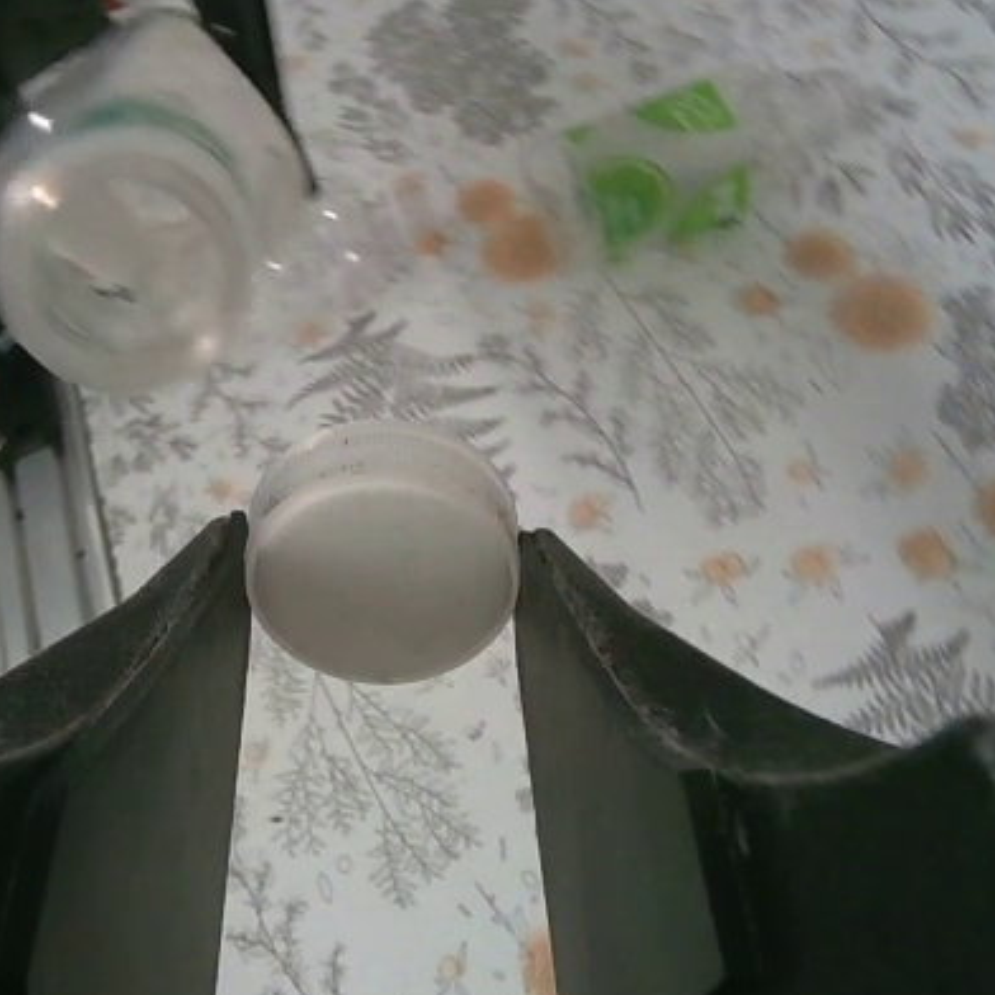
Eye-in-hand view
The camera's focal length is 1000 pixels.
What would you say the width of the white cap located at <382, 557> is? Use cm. 3.6 centimeters.
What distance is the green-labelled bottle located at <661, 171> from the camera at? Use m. 0.454 meters.
